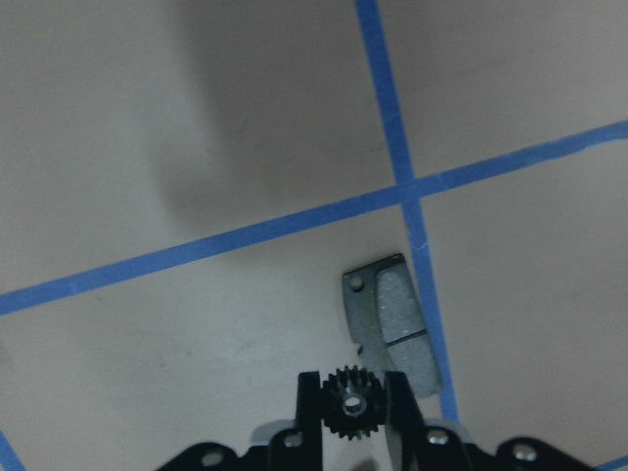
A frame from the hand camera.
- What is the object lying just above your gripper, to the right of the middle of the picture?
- A brake pad
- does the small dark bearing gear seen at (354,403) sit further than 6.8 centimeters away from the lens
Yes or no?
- Yes.
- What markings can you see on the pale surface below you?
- Straight blue lines cross the surface at roughly right angles, like a grid.
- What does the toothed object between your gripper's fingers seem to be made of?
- Dark metal
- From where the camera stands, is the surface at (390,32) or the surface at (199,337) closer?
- The surface at (390,32).
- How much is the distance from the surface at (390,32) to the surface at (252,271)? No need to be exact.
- 13 centimeters.
